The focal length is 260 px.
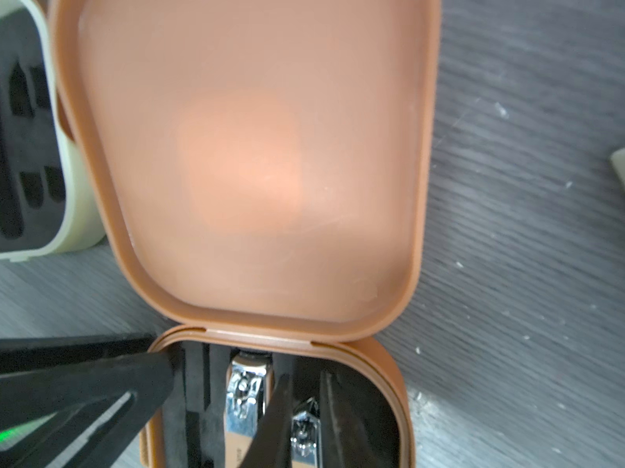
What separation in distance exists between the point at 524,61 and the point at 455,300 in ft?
0.25

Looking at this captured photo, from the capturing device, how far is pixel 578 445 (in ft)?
0.28

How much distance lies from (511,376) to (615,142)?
0.250 ft

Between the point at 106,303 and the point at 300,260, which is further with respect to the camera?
the point at 106,303

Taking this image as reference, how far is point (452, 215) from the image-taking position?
0.09 metres

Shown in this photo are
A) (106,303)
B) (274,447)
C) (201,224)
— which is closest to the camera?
(274,447)

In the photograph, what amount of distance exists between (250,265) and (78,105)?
6.9 centimetres

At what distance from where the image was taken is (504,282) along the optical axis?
88 millimetres

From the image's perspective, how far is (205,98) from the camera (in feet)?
0.26

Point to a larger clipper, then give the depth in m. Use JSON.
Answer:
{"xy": [245, 392], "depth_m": 0.095}

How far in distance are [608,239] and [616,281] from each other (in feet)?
0.04

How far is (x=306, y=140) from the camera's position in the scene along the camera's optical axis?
0.236ft

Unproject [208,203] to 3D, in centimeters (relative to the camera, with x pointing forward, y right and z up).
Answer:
(8.3, -3.2, 0.9)

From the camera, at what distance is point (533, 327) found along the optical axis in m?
0.09

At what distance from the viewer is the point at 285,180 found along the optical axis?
76 mm

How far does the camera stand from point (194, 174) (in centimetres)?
8.1

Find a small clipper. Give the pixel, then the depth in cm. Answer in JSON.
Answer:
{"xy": [304, 433], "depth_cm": 9.3}

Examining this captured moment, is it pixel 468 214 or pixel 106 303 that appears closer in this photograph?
pixel 468 214

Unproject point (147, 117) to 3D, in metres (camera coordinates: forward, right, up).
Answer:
(0.081, -0.050, 0.033)
